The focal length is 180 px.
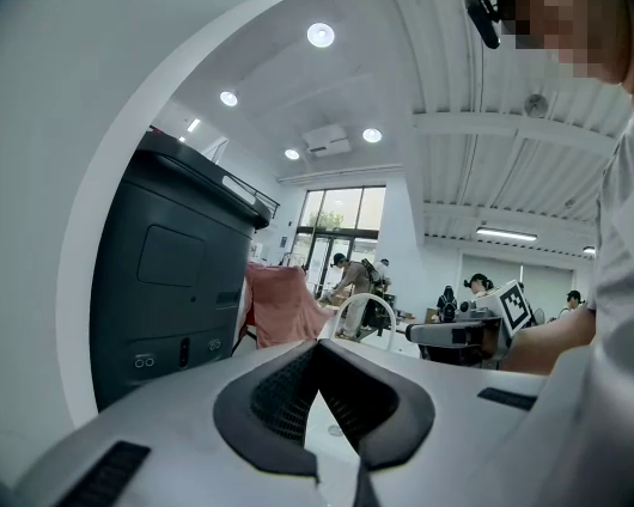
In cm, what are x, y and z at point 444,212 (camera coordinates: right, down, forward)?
(229.4, -73.8, 283.7)

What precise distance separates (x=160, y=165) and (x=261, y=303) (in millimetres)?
995

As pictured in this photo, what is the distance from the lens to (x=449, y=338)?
0.622 ft

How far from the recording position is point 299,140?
5.057 metres

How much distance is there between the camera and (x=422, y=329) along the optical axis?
205 mm

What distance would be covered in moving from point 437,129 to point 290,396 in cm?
210.2

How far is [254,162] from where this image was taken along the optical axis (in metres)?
5.848

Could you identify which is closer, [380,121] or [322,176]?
[380,121]

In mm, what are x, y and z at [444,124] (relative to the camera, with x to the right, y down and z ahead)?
(1201, -1201, 1276)

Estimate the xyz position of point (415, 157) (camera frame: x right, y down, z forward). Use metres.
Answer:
(1.103, -1.070, 1.733)

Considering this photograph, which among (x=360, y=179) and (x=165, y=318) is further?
(x=360, y=179)

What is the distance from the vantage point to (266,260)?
6797 millimetres

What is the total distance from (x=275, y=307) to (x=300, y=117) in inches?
199.18

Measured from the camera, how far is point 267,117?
168.75 inches

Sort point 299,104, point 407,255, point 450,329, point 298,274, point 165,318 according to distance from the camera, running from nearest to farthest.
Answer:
point 450,329, point 165,318, point 298,274, point 299,104, point 407,255

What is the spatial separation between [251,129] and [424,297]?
7046 mm

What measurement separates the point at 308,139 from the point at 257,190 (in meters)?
2.545

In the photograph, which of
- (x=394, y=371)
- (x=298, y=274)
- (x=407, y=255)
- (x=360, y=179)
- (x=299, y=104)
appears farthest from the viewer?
(x=360, y=179)

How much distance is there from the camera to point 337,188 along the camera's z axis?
639.8cm

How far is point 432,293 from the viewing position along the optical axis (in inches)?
163.44

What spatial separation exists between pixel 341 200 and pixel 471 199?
14.285 feet

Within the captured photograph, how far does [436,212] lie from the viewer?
2.928 metres

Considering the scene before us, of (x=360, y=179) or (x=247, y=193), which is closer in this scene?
(x=247, y=193)
